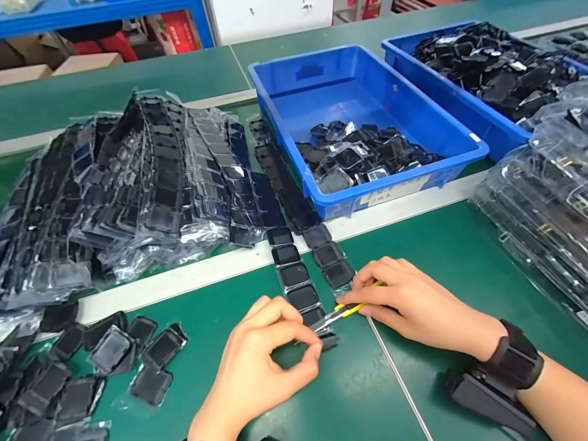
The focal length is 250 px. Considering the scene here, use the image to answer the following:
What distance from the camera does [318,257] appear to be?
0.37m

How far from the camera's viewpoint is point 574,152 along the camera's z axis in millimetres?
280

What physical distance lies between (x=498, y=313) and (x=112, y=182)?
61.0 cm

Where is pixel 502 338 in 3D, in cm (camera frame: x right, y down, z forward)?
(20.1, 11.3, 24.5)

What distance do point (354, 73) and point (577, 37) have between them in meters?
0.65

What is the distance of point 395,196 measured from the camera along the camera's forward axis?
42.1 centimetres

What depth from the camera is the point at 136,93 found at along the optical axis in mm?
497

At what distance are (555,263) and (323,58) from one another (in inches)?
23.67

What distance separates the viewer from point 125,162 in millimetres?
374

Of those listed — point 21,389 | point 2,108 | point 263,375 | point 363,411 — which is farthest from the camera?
point 2,108

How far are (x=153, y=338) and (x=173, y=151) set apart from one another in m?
0.28

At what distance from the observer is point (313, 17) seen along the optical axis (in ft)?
3.79

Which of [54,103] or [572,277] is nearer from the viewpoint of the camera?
[572,277]

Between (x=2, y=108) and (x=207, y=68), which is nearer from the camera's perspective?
(x=2, y=108)

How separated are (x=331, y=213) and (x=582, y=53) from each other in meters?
0.85

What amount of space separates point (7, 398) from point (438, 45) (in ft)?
3.14

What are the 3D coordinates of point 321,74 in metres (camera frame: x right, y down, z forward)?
(0.071, -0.374, 0.651)

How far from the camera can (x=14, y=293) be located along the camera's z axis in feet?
1.04

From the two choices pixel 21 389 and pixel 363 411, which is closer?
pixel 21 389

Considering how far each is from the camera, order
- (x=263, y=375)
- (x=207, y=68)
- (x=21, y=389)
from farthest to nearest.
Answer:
(x=207, y=68) → (x=21, y=389) → (x=263, y=375)

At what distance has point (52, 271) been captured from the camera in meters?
0.32

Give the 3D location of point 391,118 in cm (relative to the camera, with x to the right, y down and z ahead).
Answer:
(21.6, -22.7, 56.4)

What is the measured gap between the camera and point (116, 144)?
395 mm
